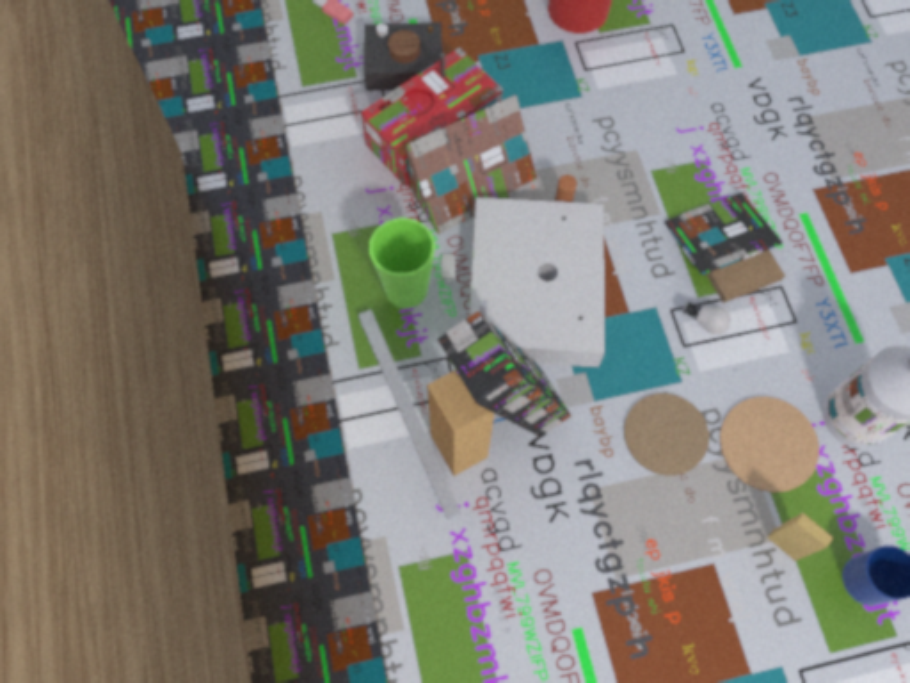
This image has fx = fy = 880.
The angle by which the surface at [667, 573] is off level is 0°.
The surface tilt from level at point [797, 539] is 90°.
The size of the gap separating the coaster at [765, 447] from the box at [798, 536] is 37 millimetres.
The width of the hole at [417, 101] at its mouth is 38 millimetres.
